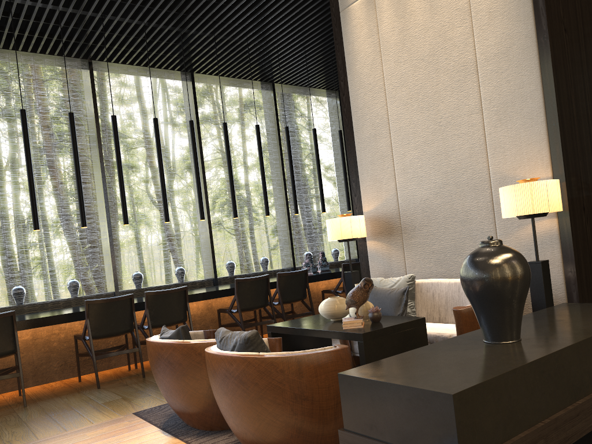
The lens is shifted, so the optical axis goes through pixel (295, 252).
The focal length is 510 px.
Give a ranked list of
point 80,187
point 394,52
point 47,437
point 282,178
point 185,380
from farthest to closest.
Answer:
point 282,178 > point 80,187 > point 394,52 > point 47,437 > point 185,380

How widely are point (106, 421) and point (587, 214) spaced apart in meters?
3.74

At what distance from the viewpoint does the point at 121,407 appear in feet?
13.1

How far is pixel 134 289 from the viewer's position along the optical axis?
711 centimetres

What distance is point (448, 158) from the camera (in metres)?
4.27

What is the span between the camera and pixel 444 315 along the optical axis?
4053 mm

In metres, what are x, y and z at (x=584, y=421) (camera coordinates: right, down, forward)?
(1.21, 0.71, 2.14)

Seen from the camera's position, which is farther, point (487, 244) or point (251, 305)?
point (251, 305)

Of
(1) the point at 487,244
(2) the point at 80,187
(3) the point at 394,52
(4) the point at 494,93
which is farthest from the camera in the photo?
(2) the point at 80,187

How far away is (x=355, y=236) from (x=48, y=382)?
347 centimetres

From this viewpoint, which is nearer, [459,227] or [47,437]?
[47,437]

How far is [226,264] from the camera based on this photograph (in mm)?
7986

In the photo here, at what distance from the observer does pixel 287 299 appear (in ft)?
20.3

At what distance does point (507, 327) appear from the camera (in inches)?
91.0

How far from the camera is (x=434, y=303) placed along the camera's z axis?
4147mm

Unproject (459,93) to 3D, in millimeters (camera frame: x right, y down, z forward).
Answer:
(1323, -1283, 4131)

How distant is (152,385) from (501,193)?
3.31 m

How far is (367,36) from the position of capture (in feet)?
16.0

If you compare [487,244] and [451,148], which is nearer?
[487,244]

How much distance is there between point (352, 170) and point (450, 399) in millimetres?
3737

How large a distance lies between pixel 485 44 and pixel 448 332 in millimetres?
2206

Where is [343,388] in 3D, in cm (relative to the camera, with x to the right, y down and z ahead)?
(20, 56, 211)

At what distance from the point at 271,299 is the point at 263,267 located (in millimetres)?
2420
